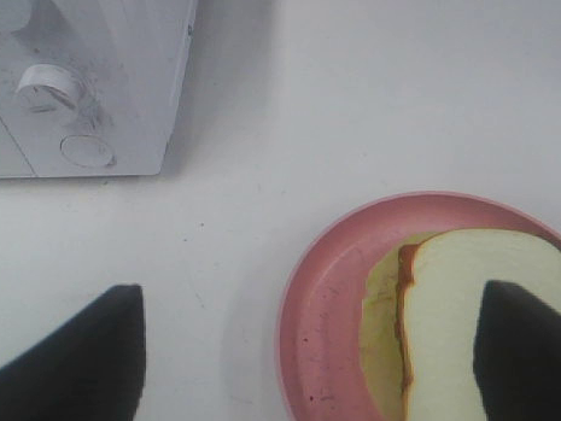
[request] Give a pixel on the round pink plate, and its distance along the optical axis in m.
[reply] <322, 349>, 0.38 meters
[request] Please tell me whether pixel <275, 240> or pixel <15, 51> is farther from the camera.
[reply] Pixel <275, 240>
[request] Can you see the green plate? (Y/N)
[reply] N
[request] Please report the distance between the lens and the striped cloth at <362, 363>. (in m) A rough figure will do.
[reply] I'd need a view that shows the striped cloth, and this one doesn't.
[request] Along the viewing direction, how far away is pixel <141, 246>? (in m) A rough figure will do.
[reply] 0.44 meters
